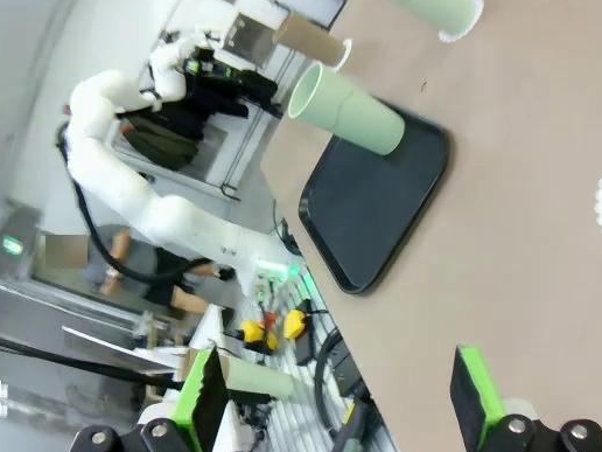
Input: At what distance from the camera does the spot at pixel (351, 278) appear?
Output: About 23.6 inches.
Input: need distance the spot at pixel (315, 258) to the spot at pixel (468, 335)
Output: They're about 14.3 inches apart.
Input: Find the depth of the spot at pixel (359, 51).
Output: 33.9 inches.
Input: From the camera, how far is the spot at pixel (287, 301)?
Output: Approximately 42.4 inches.
